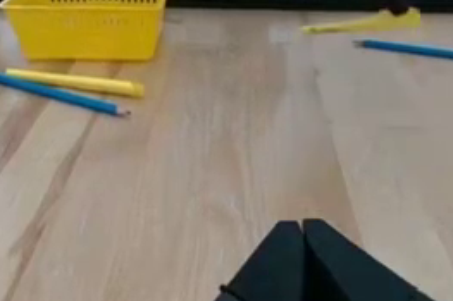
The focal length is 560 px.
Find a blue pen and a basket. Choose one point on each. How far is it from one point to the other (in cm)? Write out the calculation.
Blue pen: at (426, 50), depth ~ 58.2 cm
Basket: at (86, 18), depth ~ 51.8 cm
Gap across the image ~ 33.9 cm
Depth gap = 58.2 - 51.8 = 6.4 cm
Distance = sqrt(gap across the image**2 + depth gap**2) = sqrt(33.9**2 + 6.4**2) = 34.5 cm
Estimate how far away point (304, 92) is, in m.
0.500
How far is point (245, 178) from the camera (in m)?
0.377
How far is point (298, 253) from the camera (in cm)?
8.7
